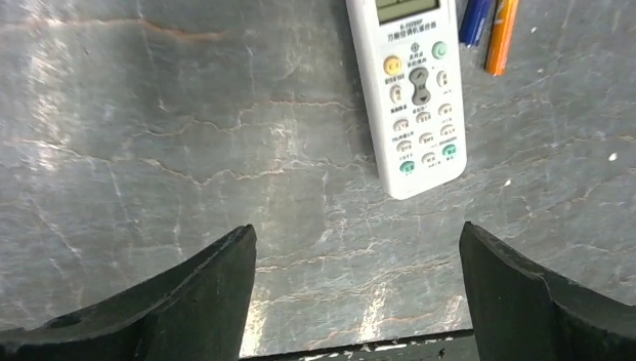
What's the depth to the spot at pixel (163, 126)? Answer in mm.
199
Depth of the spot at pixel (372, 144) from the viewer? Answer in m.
0.236
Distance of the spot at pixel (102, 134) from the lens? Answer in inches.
7.6
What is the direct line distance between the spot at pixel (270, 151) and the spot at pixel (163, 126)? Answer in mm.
49
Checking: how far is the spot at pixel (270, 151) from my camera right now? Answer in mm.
220
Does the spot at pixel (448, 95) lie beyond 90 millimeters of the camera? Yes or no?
Yes.
